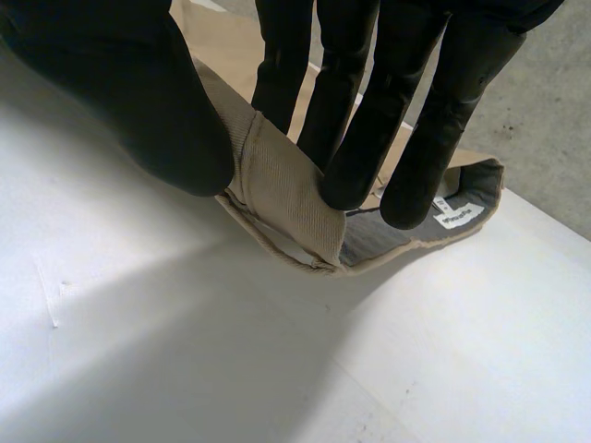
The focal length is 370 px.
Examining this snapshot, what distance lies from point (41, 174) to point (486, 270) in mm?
379

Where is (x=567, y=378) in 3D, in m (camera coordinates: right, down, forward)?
(0.210, 0.122, 0.275)

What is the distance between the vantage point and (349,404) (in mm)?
202

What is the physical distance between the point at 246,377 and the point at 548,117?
571 mm

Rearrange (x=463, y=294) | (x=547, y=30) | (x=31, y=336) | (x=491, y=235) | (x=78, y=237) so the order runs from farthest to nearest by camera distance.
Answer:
(x=547, y=30) → (x=491, y=235) → (x=463, y=294) → (x=78, y=237) → (x=31, y=336)

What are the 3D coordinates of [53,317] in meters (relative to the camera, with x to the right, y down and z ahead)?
(-0.123, 0.051, 0.185)

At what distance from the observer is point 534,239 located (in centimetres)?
45.0

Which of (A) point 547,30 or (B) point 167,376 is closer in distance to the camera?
(B) point 167,376

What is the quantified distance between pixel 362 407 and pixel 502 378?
120 millimetres

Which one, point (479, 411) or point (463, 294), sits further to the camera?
point (463, 294)

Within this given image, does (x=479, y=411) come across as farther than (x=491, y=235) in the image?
No

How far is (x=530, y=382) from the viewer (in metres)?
0.260

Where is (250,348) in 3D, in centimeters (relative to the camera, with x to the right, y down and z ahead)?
(-2.4, 7.4, 20.7)

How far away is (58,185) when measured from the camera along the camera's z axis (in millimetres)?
249

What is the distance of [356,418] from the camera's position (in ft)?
0.649

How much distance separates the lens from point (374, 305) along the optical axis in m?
0.264

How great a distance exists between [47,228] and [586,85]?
0.648m

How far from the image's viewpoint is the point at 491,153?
0.580 m

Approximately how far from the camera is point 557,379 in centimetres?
27.1

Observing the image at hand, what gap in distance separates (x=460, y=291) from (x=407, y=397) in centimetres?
12.4

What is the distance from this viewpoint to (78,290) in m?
0.200

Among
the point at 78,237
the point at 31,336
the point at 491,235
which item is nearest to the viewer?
the point at 31,336

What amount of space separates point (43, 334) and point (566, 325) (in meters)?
0.401
